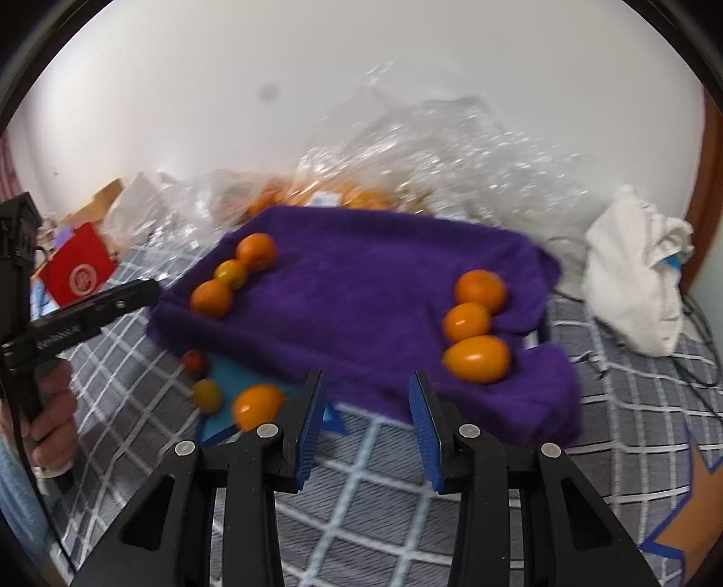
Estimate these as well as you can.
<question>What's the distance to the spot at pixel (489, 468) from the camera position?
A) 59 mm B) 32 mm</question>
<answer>A</answer>
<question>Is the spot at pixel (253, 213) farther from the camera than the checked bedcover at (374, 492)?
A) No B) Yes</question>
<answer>B</answer>
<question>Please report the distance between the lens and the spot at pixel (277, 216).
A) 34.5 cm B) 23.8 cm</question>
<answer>A</answer>
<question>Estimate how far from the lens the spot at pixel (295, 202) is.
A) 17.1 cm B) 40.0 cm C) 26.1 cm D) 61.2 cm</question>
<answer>B</answer>
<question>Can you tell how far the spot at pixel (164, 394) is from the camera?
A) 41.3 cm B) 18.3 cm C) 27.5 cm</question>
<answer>B</answer>
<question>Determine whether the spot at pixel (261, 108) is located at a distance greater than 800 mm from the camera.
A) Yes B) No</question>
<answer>B</answer>
